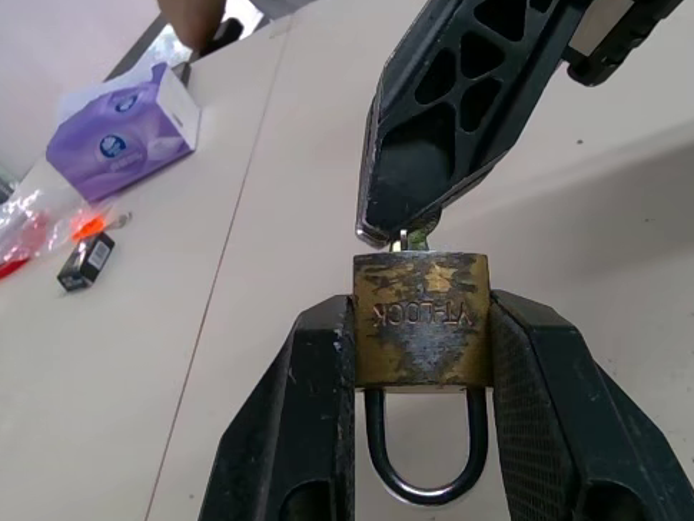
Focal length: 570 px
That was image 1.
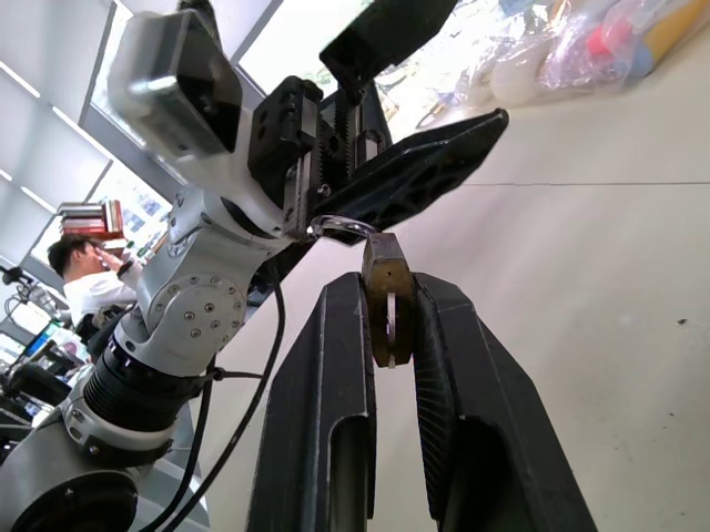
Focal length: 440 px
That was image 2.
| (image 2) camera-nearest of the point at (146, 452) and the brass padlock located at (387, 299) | The brass padlock located at (387, 299). |
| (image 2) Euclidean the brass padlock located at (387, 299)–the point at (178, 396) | 20.4 centimeters. |
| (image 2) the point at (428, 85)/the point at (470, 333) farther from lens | The point at (428, 85). |
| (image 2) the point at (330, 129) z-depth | 17.9 centimeters. |
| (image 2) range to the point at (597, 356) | 21.2 centimeters. |
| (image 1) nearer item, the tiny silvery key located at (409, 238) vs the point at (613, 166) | The tiny silvery key located at (409, 238). |
